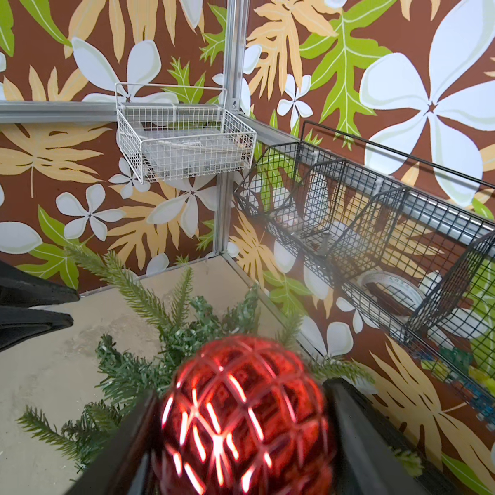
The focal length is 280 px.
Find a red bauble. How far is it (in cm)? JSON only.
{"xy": [248, 439], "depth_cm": 6.5}
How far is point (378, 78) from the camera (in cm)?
41.1
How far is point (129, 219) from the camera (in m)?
0.734
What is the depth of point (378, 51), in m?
0.403
